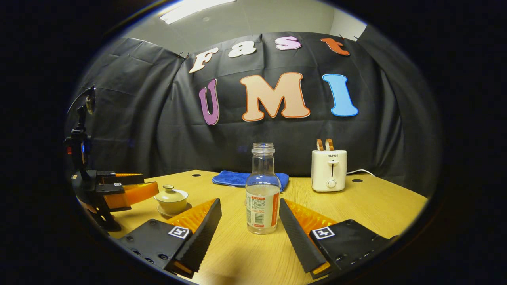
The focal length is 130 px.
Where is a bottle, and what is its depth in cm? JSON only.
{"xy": [263, 186], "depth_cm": 18.1}
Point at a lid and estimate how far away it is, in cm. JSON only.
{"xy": [171, 195], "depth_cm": 22.8}
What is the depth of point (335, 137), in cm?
53.3
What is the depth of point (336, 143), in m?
0.530
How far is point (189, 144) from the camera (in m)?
0.878
